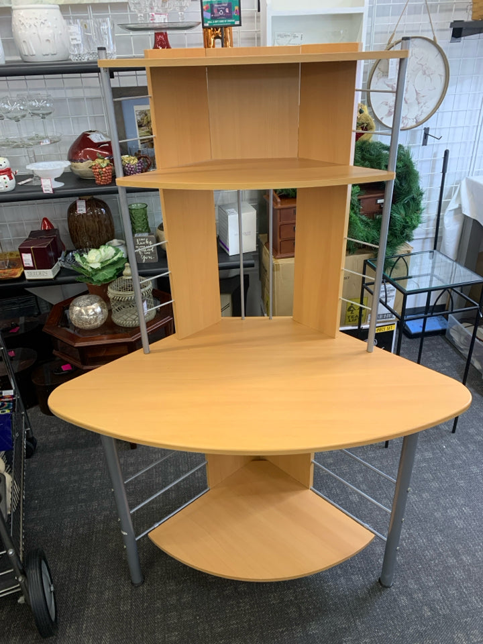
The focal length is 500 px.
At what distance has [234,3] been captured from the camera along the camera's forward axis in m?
1.35

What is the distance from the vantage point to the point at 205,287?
5.49ft

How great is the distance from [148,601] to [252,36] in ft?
8.37

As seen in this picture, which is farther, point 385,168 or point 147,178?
point 385,168

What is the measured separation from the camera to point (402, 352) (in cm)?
294

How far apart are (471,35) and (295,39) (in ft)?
3.23

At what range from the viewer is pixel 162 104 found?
137 cm

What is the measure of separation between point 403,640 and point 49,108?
8.35 feet

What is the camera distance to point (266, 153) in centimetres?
153

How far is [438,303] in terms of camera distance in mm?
3367

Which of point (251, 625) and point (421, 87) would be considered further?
point (421, 87)

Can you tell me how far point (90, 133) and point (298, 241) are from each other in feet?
4.29

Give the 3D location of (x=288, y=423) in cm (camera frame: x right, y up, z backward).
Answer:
(12, -25, -123)

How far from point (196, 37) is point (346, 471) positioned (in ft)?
7.15

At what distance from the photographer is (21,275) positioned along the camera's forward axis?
2434 millimetres

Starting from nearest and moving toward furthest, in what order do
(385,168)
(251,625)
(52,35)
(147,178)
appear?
(147,178), (251,625), (52,35), (385,168)

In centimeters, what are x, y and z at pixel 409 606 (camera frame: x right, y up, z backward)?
(55, -93, -162)

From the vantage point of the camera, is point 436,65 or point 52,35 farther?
point 436,65

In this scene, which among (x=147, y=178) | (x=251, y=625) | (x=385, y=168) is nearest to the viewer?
(x=147, y=178)

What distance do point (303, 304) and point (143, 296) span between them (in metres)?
0.88

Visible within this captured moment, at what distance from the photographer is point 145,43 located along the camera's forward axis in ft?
7.95

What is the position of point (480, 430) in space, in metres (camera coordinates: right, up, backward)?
(1.14, -0.52, -2.37)

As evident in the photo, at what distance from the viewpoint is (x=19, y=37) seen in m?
2.04
